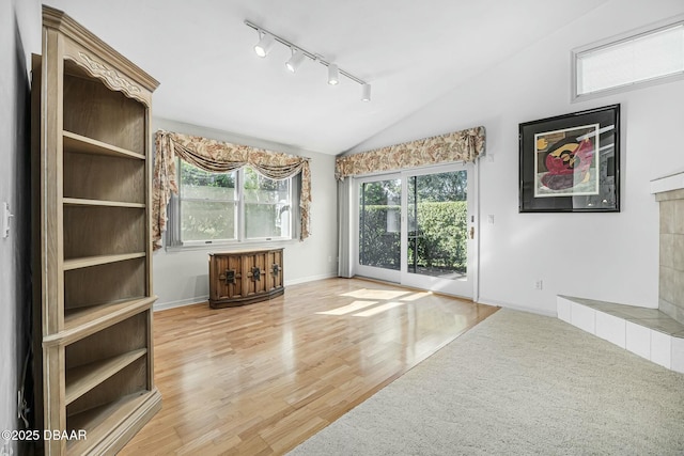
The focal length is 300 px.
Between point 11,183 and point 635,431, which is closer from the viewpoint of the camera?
point 11,183

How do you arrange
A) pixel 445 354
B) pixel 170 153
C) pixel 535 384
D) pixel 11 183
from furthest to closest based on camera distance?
pixel 170 153 > pixel 445 354 > pixel 535 384 > pixel 11 183

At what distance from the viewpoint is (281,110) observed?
405 centimetres

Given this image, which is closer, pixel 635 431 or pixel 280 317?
pixel 635 431

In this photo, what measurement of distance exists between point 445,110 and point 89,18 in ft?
13.2

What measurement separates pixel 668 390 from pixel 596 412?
26.8 inches

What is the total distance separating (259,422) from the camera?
168 cm

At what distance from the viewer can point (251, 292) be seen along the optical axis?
4113mm

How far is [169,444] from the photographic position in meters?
1.51

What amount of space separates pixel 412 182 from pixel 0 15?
4558 mm

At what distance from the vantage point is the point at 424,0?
2592 mm

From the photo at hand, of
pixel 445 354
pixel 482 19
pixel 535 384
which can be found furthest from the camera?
pixel 482 19

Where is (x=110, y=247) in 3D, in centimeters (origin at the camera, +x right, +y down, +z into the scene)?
(-136, 11, 179)

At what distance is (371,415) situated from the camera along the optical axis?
1717 millimetres

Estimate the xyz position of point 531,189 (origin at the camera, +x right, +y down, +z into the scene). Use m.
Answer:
(2.27, -0.46, 3.63)

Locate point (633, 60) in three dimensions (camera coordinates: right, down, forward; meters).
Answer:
(2.92, -1.68, 3.05)

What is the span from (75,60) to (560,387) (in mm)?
3219

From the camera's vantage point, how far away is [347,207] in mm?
5883

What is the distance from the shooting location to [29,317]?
1408mm

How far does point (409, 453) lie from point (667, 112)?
3.73 meters

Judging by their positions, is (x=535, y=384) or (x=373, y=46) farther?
(x=373, y=46)

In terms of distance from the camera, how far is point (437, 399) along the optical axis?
1874 mm

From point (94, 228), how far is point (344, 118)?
3.56 meters
